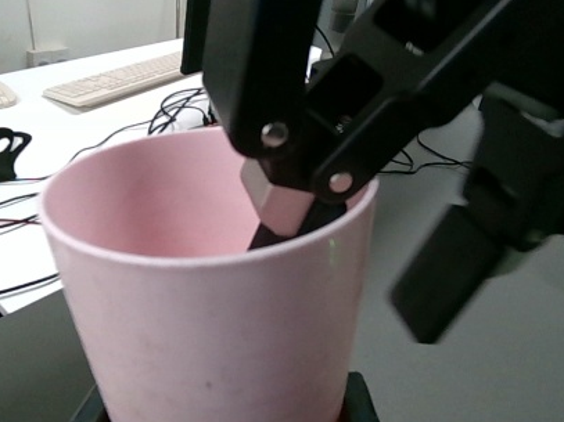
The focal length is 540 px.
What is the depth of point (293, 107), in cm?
10.0
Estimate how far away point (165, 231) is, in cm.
14.4
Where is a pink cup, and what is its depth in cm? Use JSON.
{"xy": [218, 343], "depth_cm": 9.3}
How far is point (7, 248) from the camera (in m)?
0.74
